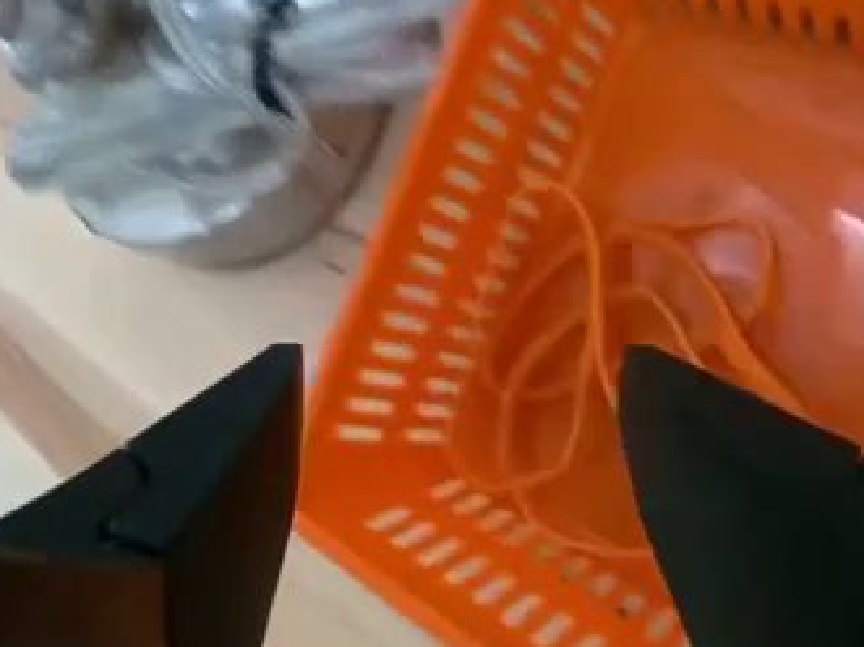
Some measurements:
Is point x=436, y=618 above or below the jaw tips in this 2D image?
In the 2D image, point x=436, y=618 is below the jaw tips.
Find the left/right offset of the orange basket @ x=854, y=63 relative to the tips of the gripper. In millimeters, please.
Roughly 93mm right for the orange basket.
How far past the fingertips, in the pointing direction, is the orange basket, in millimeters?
Close to 89mm.
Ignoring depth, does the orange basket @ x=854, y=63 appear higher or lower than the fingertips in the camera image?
The orange basket @ x=854, y=63 is higher in the camera image.
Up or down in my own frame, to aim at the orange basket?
Looks like up.
